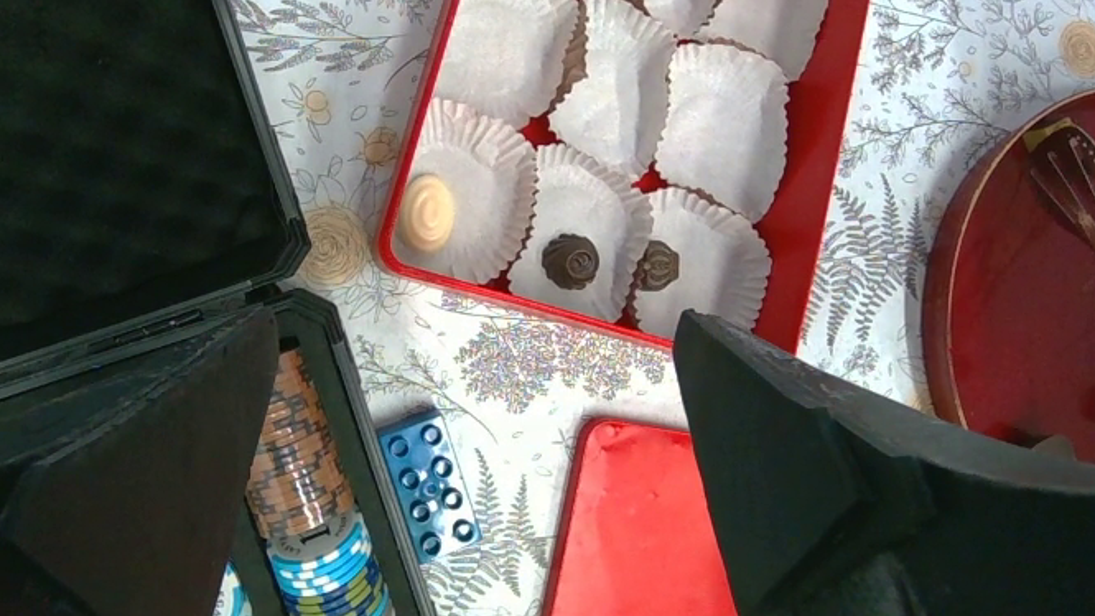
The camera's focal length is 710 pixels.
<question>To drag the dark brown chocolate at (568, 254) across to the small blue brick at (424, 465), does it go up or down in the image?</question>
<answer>down</answer>
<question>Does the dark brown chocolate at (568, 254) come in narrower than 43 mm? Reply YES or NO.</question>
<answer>YES.</answer>
